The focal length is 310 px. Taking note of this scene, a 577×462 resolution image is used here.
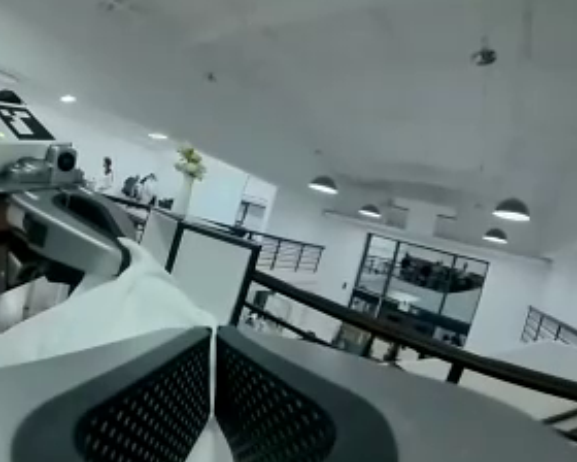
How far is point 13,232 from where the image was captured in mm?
190

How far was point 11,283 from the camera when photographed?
0.209 m

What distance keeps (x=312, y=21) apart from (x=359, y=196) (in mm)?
4436

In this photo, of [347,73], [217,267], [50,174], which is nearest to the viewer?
[50,174]

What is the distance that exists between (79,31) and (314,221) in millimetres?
5668

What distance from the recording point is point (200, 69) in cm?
420.1

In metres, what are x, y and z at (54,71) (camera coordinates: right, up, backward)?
(-2.953, 2.016, -2.936)

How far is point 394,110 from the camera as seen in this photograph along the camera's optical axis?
4791 mm

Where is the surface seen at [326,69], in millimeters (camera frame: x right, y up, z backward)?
(602, 2212, -4033)

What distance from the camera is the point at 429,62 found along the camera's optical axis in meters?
3.369

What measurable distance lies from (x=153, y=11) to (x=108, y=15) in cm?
62.1

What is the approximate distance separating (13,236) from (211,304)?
1.333 m

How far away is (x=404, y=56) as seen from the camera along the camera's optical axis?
11.110 ft

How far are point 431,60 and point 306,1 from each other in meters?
1.656

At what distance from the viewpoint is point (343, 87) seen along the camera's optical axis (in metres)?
4.449

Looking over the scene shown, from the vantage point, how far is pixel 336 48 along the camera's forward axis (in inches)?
137.77

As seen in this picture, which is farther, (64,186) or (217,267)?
(217,267)

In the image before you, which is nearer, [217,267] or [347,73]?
[217,267]

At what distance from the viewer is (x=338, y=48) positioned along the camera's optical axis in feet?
11.461

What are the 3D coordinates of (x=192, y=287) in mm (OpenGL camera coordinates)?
(-455, -285, -1470)

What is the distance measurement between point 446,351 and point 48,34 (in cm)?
488.3

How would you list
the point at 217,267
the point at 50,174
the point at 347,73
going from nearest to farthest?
1. the point at 50,174
2. the point at 217,267
3. the point at 347,73
